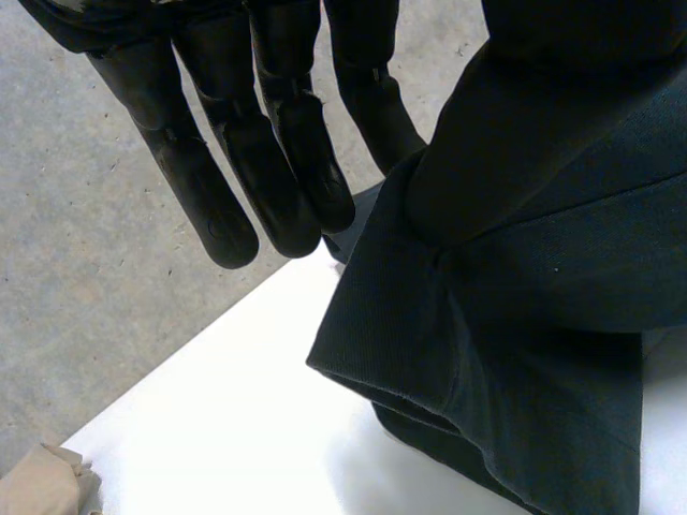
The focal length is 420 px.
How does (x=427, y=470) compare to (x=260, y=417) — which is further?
(x=260, y=417)

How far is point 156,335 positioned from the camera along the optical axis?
62.4 cm

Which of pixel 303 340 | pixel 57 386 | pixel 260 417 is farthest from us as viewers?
pixel 57 386

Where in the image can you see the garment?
(537, 323)

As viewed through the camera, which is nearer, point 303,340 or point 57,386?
point 303,340

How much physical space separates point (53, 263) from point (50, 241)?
0.029 metres

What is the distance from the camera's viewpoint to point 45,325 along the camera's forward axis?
569 mm

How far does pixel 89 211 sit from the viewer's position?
1.870 ft

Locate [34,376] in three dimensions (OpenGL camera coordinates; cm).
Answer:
(-42.4, -15.8, -57.2)

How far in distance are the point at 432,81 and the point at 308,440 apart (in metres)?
0.657

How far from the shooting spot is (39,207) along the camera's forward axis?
548 mm

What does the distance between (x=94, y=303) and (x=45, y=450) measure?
22.1cm

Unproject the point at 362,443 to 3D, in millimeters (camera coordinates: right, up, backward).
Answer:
(11, -108, -248)

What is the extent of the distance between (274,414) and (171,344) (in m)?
0.370

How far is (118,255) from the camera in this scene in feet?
1.938

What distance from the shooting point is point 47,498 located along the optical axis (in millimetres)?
323

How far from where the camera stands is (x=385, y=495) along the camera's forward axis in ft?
0.691

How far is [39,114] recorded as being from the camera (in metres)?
0.535
